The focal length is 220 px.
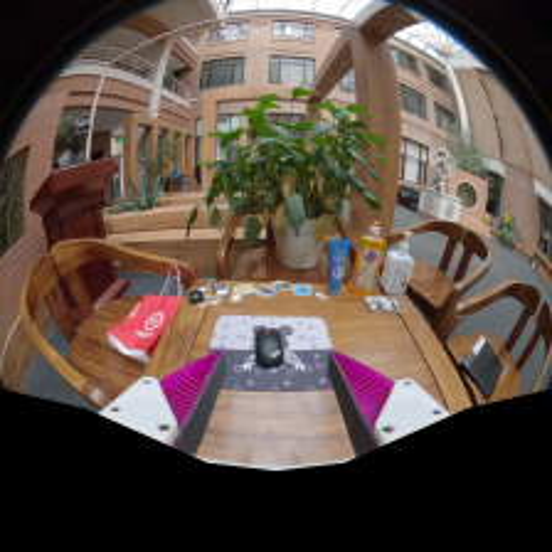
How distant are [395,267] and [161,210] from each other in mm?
2335

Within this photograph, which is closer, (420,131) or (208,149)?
(208,149)

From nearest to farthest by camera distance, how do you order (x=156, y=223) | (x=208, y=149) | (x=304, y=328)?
(x=304, y=328), (x=156, y=223), (x=208, y=149)

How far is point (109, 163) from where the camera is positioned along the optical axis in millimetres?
1016

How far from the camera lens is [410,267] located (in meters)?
0.559

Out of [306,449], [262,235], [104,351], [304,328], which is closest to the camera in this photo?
[306,449]

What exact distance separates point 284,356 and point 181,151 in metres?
7.173

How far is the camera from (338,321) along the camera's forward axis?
0.510 m

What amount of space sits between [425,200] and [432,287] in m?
5.489

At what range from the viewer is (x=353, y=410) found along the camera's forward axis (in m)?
0.085

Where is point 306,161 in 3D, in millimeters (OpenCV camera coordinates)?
(145, -542, 919)

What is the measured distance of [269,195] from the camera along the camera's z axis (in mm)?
838

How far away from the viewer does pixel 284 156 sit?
0.835 meters

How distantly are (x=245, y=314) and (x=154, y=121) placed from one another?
6.652 meters

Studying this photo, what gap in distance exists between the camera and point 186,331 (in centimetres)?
45.4

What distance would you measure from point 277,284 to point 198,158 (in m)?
7.544

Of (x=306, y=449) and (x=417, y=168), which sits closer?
(x=306, y=449)

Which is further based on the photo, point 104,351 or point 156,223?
point 156,223

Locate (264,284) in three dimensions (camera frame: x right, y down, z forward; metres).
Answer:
(-0.034, 0.028, 0.647)

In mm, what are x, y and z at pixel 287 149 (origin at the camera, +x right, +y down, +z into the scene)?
(47, -553, 830)

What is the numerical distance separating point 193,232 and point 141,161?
493.3 cm

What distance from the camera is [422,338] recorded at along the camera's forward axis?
43.6 centimetres

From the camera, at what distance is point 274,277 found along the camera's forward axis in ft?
3.311
